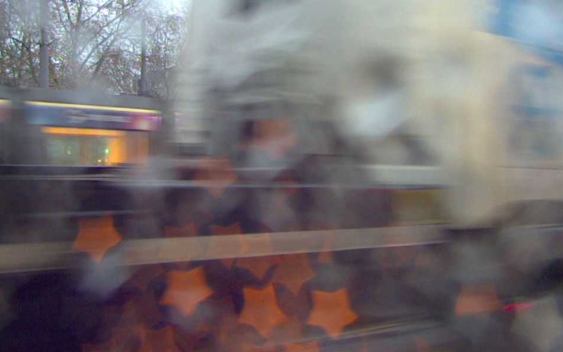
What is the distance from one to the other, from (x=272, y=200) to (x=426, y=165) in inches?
25.0

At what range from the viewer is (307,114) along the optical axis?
2.13 meters

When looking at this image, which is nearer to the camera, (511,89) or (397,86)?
(397,86)

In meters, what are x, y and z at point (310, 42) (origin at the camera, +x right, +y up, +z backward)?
(0.10, 0.47, -2.11)

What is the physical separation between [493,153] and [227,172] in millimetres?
999

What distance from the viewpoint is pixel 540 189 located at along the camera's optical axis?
2.07 m

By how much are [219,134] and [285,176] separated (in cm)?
40

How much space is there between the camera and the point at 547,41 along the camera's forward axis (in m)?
2.10

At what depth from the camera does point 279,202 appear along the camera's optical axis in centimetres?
203

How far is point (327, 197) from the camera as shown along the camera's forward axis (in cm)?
213

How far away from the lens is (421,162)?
1.81 metres

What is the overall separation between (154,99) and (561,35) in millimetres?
1808

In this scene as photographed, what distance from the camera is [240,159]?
94.6 inches

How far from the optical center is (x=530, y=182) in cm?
205

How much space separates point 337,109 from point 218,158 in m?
0.64

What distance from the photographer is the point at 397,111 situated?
1825 mm

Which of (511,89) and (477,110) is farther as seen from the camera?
(511,89)

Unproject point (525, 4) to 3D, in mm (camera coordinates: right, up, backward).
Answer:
(817, 557, -2003)

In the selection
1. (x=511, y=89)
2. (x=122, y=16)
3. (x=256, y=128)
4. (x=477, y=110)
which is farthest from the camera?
(x=122, y=16)

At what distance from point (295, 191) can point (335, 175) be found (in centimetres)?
14

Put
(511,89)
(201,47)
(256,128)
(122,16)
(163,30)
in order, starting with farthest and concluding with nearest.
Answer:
(122,16)
(163,30)
(201,47)
(256,128)
(511,89)

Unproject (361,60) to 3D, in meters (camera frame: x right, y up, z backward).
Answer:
(0.24, 0.33, -1.75)

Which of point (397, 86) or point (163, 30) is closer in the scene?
point (397, 86)
